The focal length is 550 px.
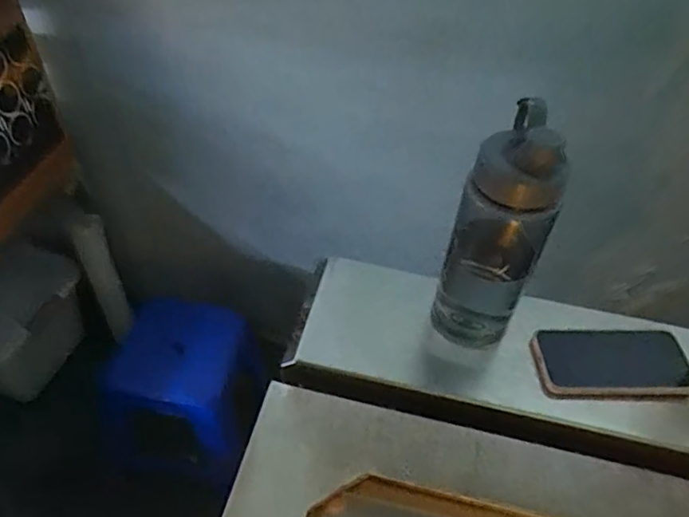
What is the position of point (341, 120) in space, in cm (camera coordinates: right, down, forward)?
(-0.6, -30.4, 122.5)

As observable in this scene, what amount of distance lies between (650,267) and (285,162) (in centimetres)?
92.0

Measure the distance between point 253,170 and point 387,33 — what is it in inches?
23.28

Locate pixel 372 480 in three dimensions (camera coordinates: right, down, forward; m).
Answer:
(0.027, 0.215, 0.537)

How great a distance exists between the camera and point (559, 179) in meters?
0.475

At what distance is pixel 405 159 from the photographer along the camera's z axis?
4.179 feet

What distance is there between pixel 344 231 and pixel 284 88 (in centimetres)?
44.2

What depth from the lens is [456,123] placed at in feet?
3.819

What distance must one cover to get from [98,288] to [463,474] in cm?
122.5

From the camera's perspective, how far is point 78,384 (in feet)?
5.085

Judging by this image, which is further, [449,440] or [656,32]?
[656,32]

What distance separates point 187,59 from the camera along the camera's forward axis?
3.674 feet

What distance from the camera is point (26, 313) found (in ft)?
4.549

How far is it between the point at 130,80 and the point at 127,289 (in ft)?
2.148

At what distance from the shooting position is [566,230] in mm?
1293

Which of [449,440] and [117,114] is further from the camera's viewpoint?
[117,114]

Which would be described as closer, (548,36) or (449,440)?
(449,440)

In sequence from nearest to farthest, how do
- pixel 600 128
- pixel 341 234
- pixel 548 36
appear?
pixel 548 36 → pixel 600 128 → pixel 341 234

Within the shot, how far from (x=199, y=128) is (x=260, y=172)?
198mm

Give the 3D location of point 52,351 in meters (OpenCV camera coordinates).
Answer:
(-0.811, 0.258, 1.539)

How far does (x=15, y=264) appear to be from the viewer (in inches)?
53.32

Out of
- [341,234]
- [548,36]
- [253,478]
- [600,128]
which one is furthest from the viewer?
[341,234]

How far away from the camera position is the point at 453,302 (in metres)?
0.621
